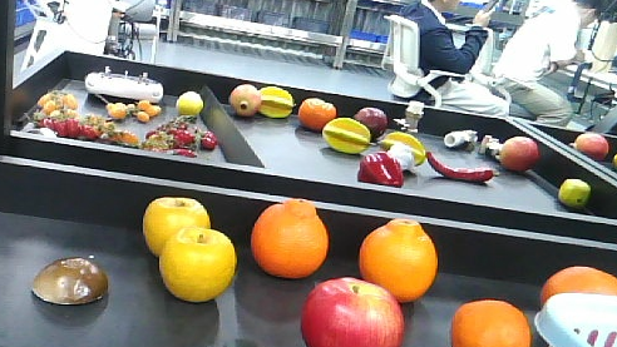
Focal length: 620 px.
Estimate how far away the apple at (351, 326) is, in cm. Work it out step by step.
Physical size ≈ 9.3 cm
Edges: (303, 312), (401, 342)
Size in pixels = √((401 − 303)² + (342 − 312)²) = 102 px
Depth = focal length × physical size / size in pixels = 620 × 9.3 / 102 = 56.5 cm
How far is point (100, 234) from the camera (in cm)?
79.5
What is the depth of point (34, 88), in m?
1.263
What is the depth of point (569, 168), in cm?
134.1
